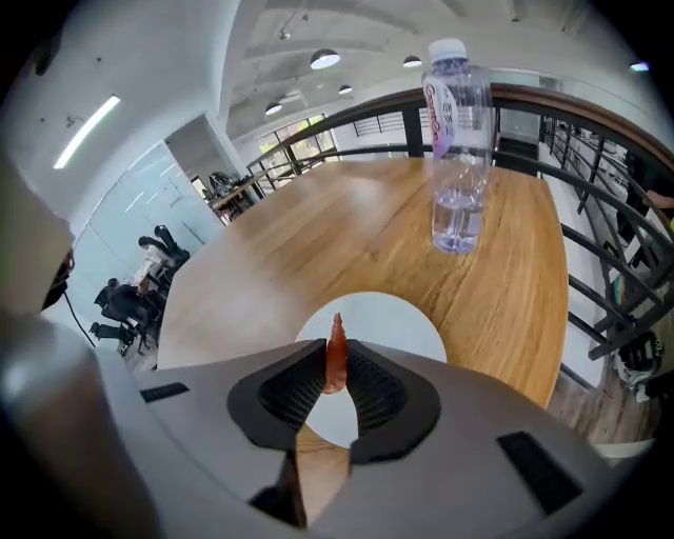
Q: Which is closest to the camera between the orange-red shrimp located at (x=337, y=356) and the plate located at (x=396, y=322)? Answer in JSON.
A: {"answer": "orange-red shrimp"}
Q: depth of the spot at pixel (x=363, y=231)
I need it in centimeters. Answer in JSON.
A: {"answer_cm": 26.5}
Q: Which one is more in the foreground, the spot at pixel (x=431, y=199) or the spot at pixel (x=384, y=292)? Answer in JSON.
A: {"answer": "spot at pixel (x=384, y=292)"}
